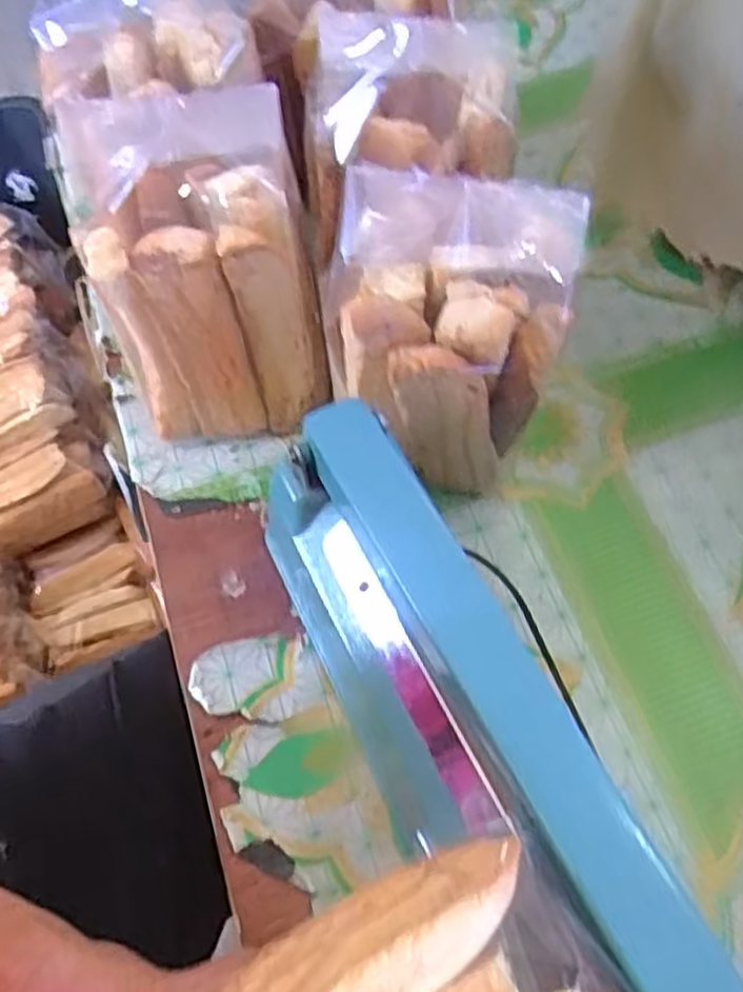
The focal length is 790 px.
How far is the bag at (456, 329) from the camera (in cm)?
39.0
